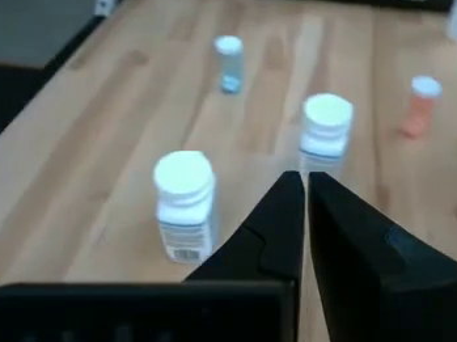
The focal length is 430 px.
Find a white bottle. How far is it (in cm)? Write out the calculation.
Position in the image: (183, 174)
Endpoints: (158, 208), (214, 205)
Apparent size = √((214 - 158)² + (208 - 205)²) = 56 px
Physical size ≈ 3.8 cm
Distance = focal length × physical size / apparent size = 430 × 3.8 / 56 = 29.2 cm
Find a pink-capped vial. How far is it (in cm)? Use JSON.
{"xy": [427, 89], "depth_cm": 40.6}
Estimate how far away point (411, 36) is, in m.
0.59
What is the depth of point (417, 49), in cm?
56.8
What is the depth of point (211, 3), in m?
0.65
